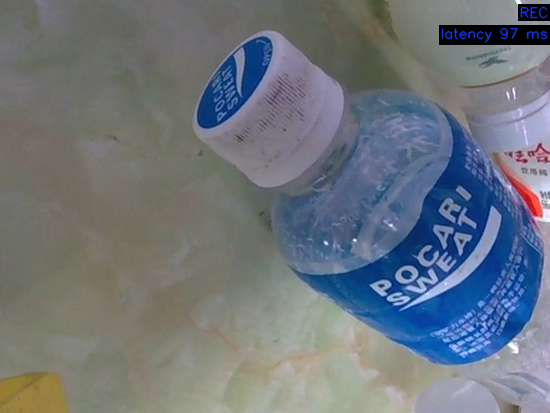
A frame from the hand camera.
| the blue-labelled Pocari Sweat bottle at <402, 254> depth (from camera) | 4.5 inches. |
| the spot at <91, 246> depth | 4.9 inches. |
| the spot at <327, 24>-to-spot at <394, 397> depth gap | 1.7 inches. |
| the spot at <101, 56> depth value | 4.8 inches. |
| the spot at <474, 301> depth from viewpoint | 5.1 inches. |
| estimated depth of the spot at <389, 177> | 4.6 inches. |
